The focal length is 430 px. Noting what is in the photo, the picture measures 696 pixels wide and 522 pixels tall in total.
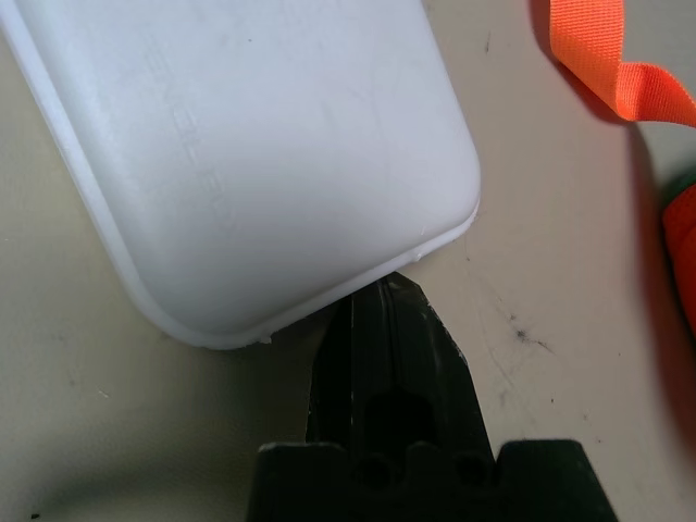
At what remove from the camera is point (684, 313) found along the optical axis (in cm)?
20.2

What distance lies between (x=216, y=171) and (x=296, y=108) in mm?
23

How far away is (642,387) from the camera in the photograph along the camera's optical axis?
0.178 meters

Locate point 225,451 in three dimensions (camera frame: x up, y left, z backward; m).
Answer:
(-0.045, 0.027, -0.101)

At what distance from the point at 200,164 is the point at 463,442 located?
6.8 cm

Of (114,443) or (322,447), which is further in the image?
(114,443)

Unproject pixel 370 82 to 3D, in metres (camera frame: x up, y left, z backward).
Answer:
(0.042, -0.007, -0.101)

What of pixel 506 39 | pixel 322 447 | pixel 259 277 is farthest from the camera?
pixel 506 39

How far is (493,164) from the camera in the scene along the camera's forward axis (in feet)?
0.498

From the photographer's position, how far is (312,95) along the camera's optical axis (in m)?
0.095

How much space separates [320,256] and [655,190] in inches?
7.46

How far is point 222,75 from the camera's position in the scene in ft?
0.287

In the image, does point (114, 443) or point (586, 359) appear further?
point (586, 359)

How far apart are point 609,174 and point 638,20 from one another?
0.078 m

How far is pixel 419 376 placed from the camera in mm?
79

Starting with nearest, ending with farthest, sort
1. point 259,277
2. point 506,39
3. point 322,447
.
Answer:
point 322,447, point 259,277, point 506,39

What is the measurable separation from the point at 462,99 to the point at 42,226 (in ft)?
0.425

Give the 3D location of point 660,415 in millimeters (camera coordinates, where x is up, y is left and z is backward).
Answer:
(-67, -137, -182)

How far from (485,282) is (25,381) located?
128mm

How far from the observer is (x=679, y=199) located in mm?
190

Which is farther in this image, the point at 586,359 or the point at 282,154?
the point at 586,359

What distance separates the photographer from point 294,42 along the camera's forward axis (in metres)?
0.096

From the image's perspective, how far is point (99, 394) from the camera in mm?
90
